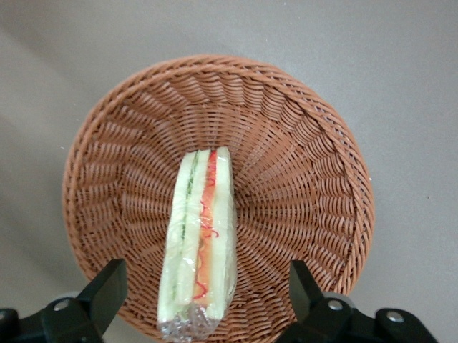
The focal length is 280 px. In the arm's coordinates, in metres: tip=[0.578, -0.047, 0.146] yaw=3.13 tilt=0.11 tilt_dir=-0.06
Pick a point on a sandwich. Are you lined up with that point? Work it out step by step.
Sandwich: at (200, 243)
Where the gripper would land: (223, 228)
Error right in the image ~ -0.018 m
Error up in the image ~ -0.009 m
Image right, in the arm's axes = (cos(yaw), sin(yaw)) = (cos(3.13), sin(3.13)) = (-1.000, 0.012)
Image up, in the arm's axes = (-sin(yaw), cos(yaw)) = (-0.012, -1.000)
Move = error right * image right + error up * image up = -0.018 * (-1.000, 0.012) + (-0.009) * (-0.012, -1.000) = (0.018, 0.009) m
New position = tip + move = (0.578, -0.047) + (0.018, 0.009) = (0.596, -0.038) m
Distance to move = sqrt(0.018**2 + 0.009**2) = 0.02012 m
Lined up (within 0.02 m)? 0.02012 >= 0.02, so no
